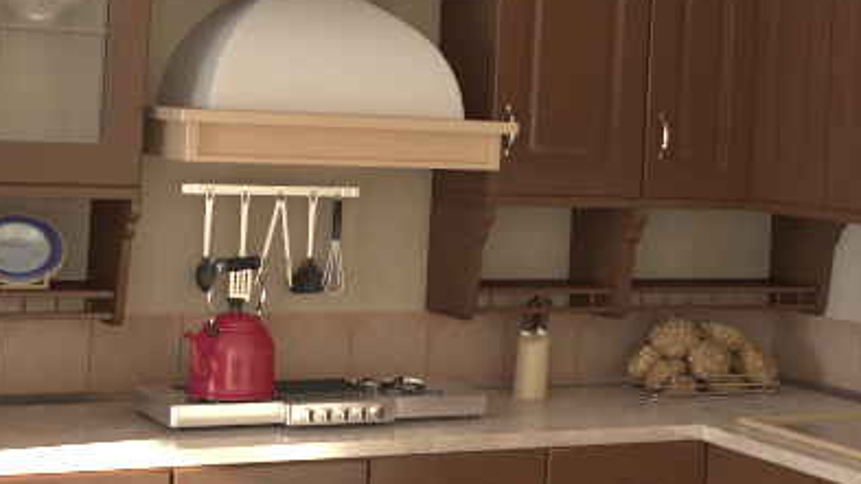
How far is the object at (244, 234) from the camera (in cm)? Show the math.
Opposite edges: (247, 193), (239, 300)
Physical size ≈ 23.8 cm
Apparent size = √((247 − 239)² + (300 − 193)²) = 107 px
Focal length ≈ 1940 px
Depth = focal length × physical size ÷ apparent size = 1940 × 23.8 ÷ 107 = 431.5 cm
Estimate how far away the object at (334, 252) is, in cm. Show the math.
Opposite edges: (334, 199), (334, 296)
Physical size ≈ 22.4 cm
Apparent size = 296 − 199 = 97 px
Depth = focal length × physical size ÷ apparent size = 1940 × 22.4 ÷ 97 = 448.0 cm
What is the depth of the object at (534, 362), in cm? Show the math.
Opposite edges: (534, 325), (529, 400)
Physical size ≈ 17.8 cm
Apparent size = √((534 − 529)² + (400 − 325)²) = 75 px
Depth = focal length × physical size ÷ apparent size = 1940 × 17.8 ÷ 75 = 460.4 cm
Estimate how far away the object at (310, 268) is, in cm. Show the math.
Opposite edges: (314, 195), (294, 293)
Physical size ≈ 22.9 cm
Apparent size = √((314 − 294)² + (293 − 195)²) = 100 px
Depth = focal length × physical size ÷ apparent size = 1940 × 22.9 ÷ 100 = 444.3 cm
